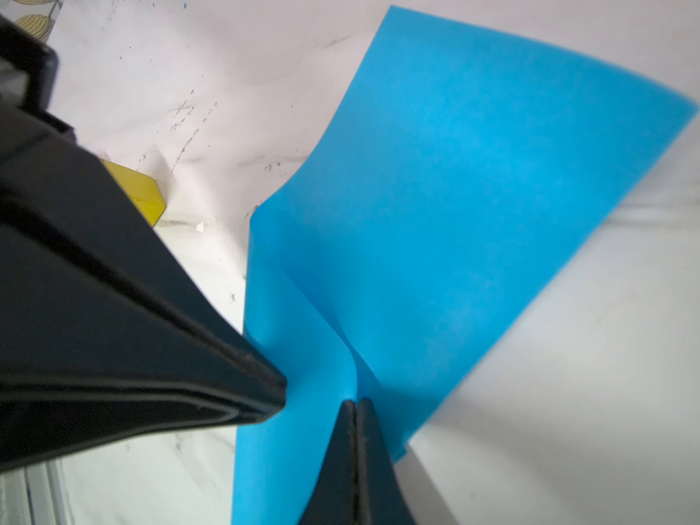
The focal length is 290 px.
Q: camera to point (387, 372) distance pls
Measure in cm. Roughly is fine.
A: 10 cm, roughly.
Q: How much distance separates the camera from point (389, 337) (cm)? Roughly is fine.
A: Roughly 10 cm.
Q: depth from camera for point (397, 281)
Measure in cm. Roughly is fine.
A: Approximately 10 cm.
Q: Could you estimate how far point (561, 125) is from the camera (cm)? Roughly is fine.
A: 8 cm.
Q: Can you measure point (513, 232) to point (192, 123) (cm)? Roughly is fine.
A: I'd say 18 cm.
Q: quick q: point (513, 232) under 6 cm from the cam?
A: no
